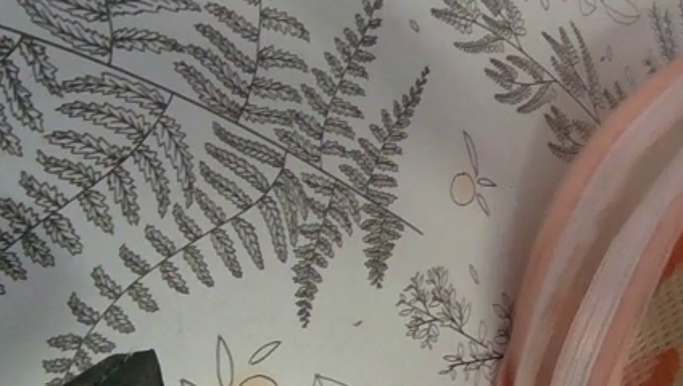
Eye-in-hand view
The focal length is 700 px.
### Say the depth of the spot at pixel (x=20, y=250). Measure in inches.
Maybe 4.3 in.

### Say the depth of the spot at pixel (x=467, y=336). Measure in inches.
Maybe 6.7 in.

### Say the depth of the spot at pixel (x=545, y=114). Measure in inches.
Maybe 7.2 in.

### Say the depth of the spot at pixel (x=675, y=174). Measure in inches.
Maybe 5.6 in.

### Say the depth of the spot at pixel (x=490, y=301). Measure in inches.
Maybe 6.9 in.

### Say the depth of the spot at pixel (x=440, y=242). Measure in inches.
Maybe 6.4 in.

